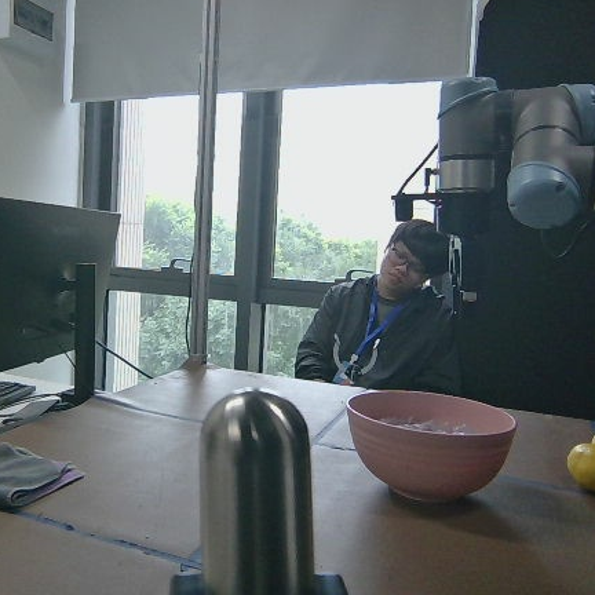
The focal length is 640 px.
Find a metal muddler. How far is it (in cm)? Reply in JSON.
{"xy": [256, 497], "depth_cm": 12.5}
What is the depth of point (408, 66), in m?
2.406
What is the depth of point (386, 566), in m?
0.590
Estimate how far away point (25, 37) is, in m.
2.656
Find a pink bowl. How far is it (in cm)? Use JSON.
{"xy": [437, 446], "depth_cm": 69.5}
